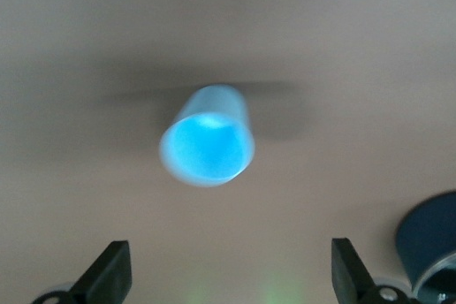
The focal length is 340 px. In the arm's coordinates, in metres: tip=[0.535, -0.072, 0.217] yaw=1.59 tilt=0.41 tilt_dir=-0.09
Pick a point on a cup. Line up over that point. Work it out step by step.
Cup: at (206, 148)
Spot straight below the gripper: (251, 69)
Offset right in the picture ≈ -0.047 m
Offset up in the picture ≈ -0.077 m
Picture right, in the arm's axes = (cos(yaw), sin(yaw)) = (cos(1.59), sin(1.59)) = (-0.019, 1.000)
Picture up, in the arm's axes = (-sin(yaw), cos(yaw)) = (-1.000, -0.019)
Move = offset right × picture right + offset up × picture up = -0.047 × (-0.019, 1.000) + (-0.077) × (-1.000, -0.019) = (0.078, -0.046) m
New position = tip + move = (0.535, -0.072) + (0.078, -0.046) = (0.613, -0.118) m
Length of the move = √(0.078² + (-0.046)²) = 0.091 m
Lined up already (within 0.02 m)? 0.091 ≥ 0.02, so no
